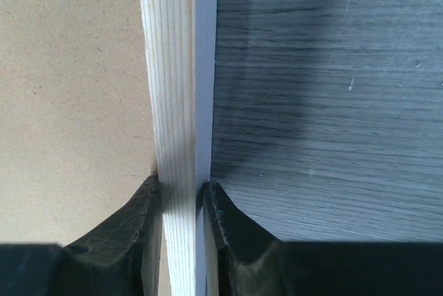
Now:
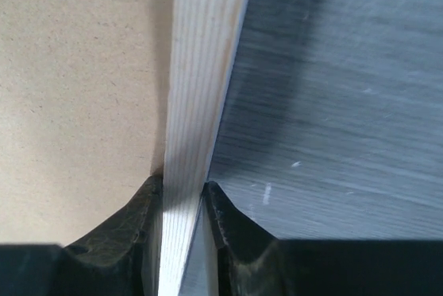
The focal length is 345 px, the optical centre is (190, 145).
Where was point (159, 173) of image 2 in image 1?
moved
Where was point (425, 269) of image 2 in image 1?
on the gripper
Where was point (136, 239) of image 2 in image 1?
on the gripper
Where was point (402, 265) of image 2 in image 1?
on the gripper
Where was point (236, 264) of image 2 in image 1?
on the gripper
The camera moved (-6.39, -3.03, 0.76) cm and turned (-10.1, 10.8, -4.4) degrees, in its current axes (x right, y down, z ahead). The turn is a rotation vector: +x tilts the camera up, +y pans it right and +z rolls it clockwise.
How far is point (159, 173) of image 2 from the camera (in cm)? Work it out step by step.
Match in image 1: it moved, so can't triangulate
Estimated depth ≈ 14.4 cm
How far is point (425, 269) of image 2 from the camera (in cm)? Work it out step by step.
Match in image 1: it moves with the camera, so can't triangulate
Estimated depth ≈ 3.2 cm
